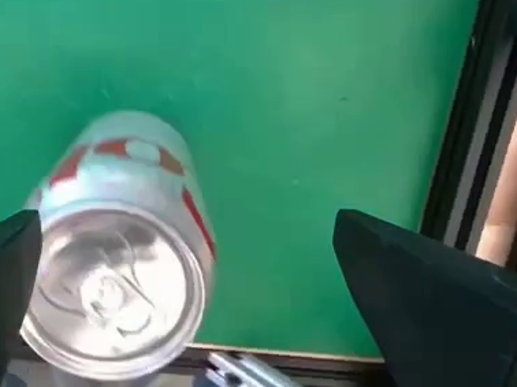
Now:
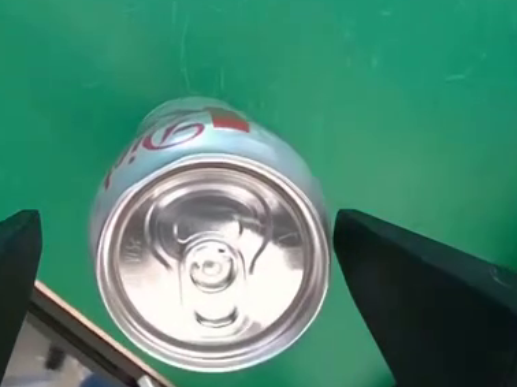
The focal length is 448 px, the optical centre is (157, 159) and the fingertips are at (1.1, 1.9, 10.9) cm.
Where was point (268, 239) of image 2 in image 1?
[134, 259]
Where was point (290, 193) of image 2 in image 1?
[145, 216]
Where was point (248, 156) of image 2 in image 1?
[102, 198]
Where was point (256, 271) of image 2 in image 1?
[142, 284]
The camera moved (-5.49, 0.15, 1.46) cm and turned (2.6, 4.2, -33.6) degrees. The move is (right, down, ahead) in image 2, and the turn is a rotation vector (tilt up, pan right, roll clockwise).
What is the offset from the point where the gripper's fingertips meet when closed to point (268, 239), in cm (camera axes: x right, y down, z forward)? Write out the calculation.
Same point in image 1: (134, 259)
Lens distortion: small
Corrected for the turn = (134, 259) rotated by (-2.6, -4.2, 33.6) degrees = (44, 241)
Shift in x = 44 − 268 = -224 px
Pixels from centre = 44 − 157 = -113 px
Depth = (focal length × move right − pixels from centre × move ahead) / shift = (448 × (-5.49) − (-113) × 1.46) / (-224) = (-2459.52 − (-164.98)) / (-224) = -2294.54 / (-224) = 10.2 cm
Right of the camera = (x − centre x) × depth / focal length = (268 − 157) × 10.2 / 448 = 2.5 cm
Down from the camera = (y − centre y) × depth / focal length = (239 − 159) × 10.2 / 448 = 1.8 cm
Offset = (right, down, depth) − fingertips = (2.5, 1.8, 10.2) − (1.1, 1.9, 10.9) = (1.4, -0.1, -0.7) cm
Between the fingers? yes
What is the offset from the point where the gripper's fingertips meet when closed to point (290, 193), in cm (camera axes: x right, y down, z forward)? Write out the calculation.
Same point in image 1: (145, 216)
Lens distortion: small
Corrected for the turn = (145, 216) rotated by (-2.6, -4.2, 33.6) degrees = (78, 210)
Shift in x = 78 − 290 = -212 px
Pixels from centre = 78 − 157 = -79 px
Depth = (focal length × move right − pixels from centre × move ahead) / shift = (448 × (-5.49) − (-79) × 1.46) / (-212) = (-2459.52 − (-115.34)) / (-212) = -2344.18 / (-212) = 11.1 cm
Right of the camera = (x − centre x) × depth / focal length = (290 − 157) × 11.1 / 448 = 3.3 cm
Down from the camera = (y − centre y) × depth / focal length = (193 − 159) × 11.1 / 448 = 0.8 cm
Offset = (right, down, depth) − fingertips = (3.3, 0.8, 11.1) − (1.1, 1.9, 10.9) = (2.2, -1.1, 0.2) cm
Between the fingers? maybe
